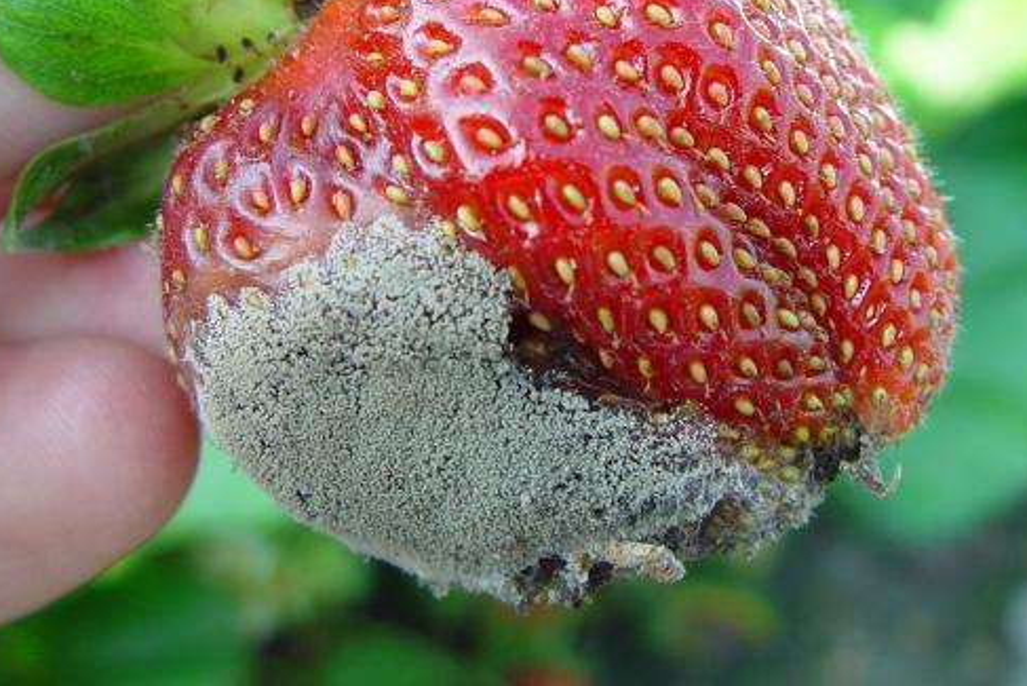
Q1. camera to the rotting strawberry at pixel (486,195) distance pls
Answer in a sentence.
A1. From where the picture was taken, the rotting strawberry at pixel (486,195) is about 11 centimetres away.

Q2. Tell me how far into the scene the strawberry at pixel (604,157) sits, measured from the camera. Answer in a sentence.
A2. The z-distance from the camera to the strawberry at pixel (604,157) is 11 centimetres.

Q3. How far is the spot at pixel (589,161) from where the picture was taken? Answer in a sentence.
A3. The depth of the spot at pixel (589,161) is 11 centimetres.

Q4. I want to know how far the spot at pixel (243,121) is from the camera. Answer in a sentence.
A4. The estimated depth of the spot at pixel (243,121) from the camera is 12 centimetres.

